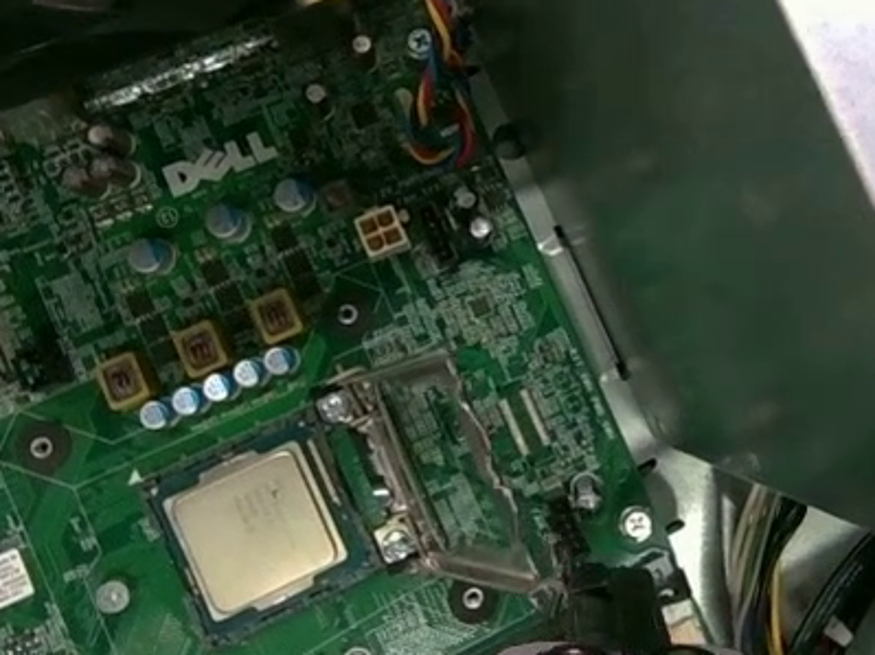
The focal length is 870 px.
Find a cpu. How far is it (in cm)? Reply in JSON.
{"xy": [257, 531], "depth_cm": 19.7}
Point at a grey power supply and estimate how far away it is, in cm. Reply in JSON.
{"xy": [847, 156], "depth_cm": 8.4}
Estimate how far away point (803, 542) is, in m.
0.232
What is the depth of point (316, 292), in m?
0.211
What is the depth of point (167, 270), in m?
0.206
